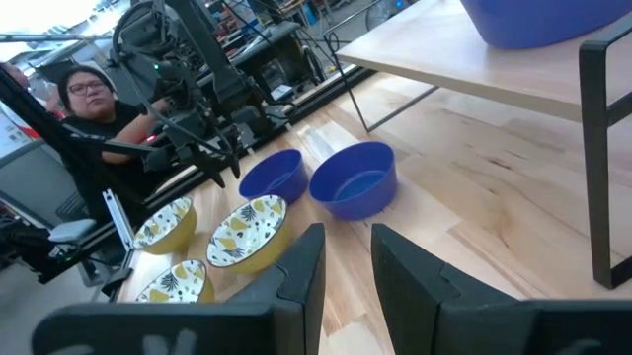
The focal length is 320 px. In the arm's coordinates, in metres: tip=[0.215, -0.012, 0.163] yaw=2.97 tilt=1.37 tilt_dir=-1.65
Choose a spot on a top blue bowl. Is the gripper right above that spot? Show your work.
Top blue bowl: pixel (518, 24)
Where the gripper would land: below the picture
Gap right in the picture: about 0.128 m
Gap up in the picture: about 0.142 m
Picture right, in the arm's axes = (cos(yaw), sin(yaw)) = (cos(2.97), sin(2.97)) = (-0.985, 0.171)
Picture up, in the arm's axes = (-sin(yaw), cos(yaw)) = (-0.171, -0.985)
Move = gap right * picture right + gap up * picture up = 0.128 * (-0.985, 0.171) + 0.142 * (-0.171, -0.985) = (-0.150, -0.118) m
Goal = tip + move = (0.215, -0.012) + (-0.150, -0.118) = (0.065, -0.130) m
Length of the move = sqrt((-0.150)^2 + (-0.118)^2) = 0.191 m
Lined up (within 0.02 m)? 0.191 >= 0.02, so no
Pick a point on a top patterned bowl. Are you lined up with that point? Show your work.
Top patterned bowl: pixel (249, 243)
Where the gripper would land: below the picture
Gap right in the picture: about -0.201 m
Gap up in the picture: about 0.250 m
Picture right, in the arm's axes = (cos(yaw), sin(yaw)) = (cos(2.97), sin(2.97)) = (-0.985, 0.171)
Picture up, in the arm's axes = (-sin(yaw), cos(yaw)) = (-0.171, -0.985)
Move = gap right * picture right + gap up * picture up = -0.201 * (-0.985, 0.171) + 0.250 * (-0.171, -0.985) = (0.155, -0.281) m
Goal = tip + move = (0.215, -0.012) + (0.155, -0.281) = (0.370, -0.293) m
Length of the move = sqrt(0.155^2 + (-0.281)^2) = 0.321 m
Lined up (within 0.02 m)? 0.321 >= 0.02, so no
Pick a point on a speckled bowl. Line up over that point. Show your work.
Speckled bowl: pixel (183, 286)
Where the gripper would land: below the picture
Gap right in the picture: about -0.281 m
Gap up in the picture: about 0.192 m
Picture right, in the arm's axes = (cos(yaw), sin(yaw)) = (cos(2.97), sin(2.97)) = (-0.985, 0.171)
Picture up, in the arm's axes = (-sin(yaw), cos(yaw)) = (-0.171, -0.985)
Move = gap right * picture right + gap up * picture up = -0.281 * (-0.985, 0.171) + 0.192 * (-0.171, -0.985) = (0.244, -0.237) m
Goal = tip + move = (0.215, -0.012) + (0.244, -0.237) = (0.459, -0.249) m
Length of the move = sqrt(0.244^2 + (-0.237)^2) = 0.340 m
Lined up before the move (within 0.02 m)? 0.340 >= 0.02, so no
